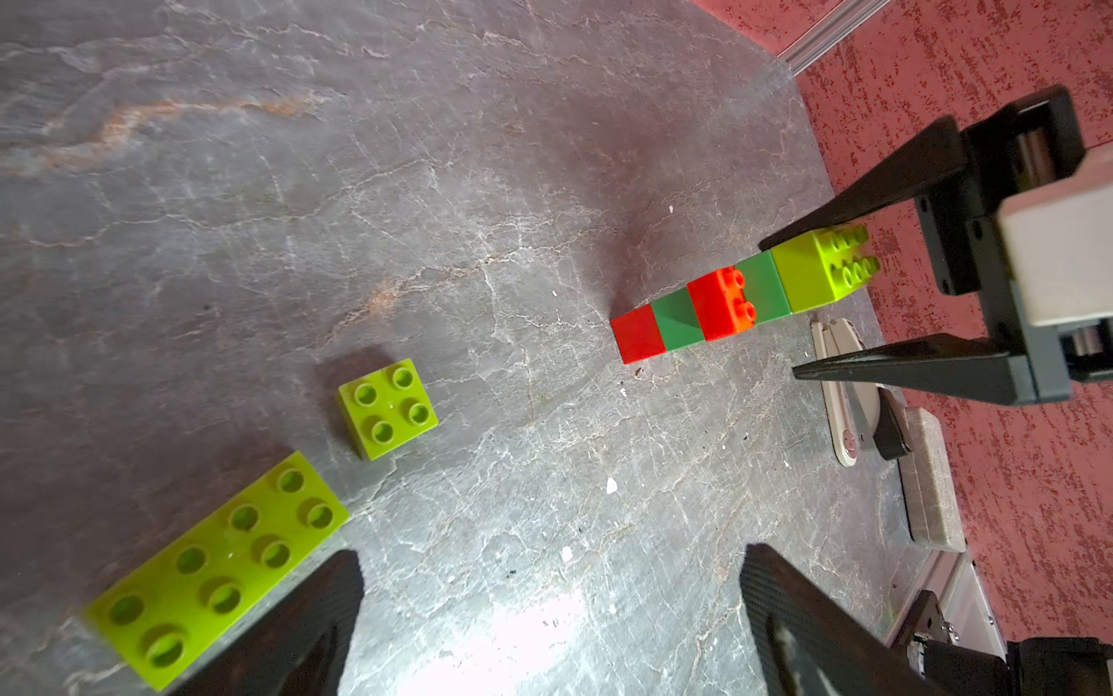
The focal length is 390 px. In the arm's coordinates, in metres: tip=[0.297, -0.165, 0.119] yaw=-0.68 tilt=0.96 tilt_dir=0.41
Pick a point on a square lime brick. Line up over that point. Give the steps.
Square lime brick: pixel (384, 402)
Going straight down, the gripper lands at: (423, 531)
Offset right in the image ≈ -0.027 m
Offset up in the image ≈ 0.050 m
Image right, in the arm's axes = (cos(yaw), sin(yaw)) = (cos(-0.68), sin(-0.68)) = (0.778, -0.629)
Image up, in the arm's axes = (-sin(yaw), cos(yaw)) = (0.629, 0.778)
Move = offset right × image right + offset up × image up = -0.027 × (0.778, -0.629) + 0.050 × (0.629, 0.778) = (0.010, 0.056) m
New position = tip + move = (0.297, -0.165) + (0.010, 0.056) = (0.307, -0.109) m
Distance to move = √(0.010² + 0.056²) = 0.057 m
Lined up before the move (within 0.02 m)? 0.057 ≥ 0.02, so no
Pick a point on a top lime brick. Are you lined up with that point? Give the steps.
Top lime brick: pixel (821, 267)
Going straight down, the gripper lands at: (423, 531)
Offset right in the image ≈ 0.126 m
Offset up in the image ≈ 0.105 m
Image right, in the arm's axes = (cos(yaw), sin(yaw)) = (cos(-0.68), sin(-0.68)) = (0.778, -0.629)
Image up, in the arm's axes = (-sin(yaw), cos(yaw)) = (0.629, 0.778)
Move = offset right × image right + offset up × image up = 0.126 × (0.778, -0.629) + 0.105 × (0.629, 0.778) = (0.164, 0.002) m
New position = tip + move = (0.297, -0.165) + (0.164, 0.002) = (0.461, -0.163) m
Distance to move = √(0.164² + 0.002²) = 0.164 m
Lined up (within 0.02 m)? 0.164 ≥ 0.02, so no
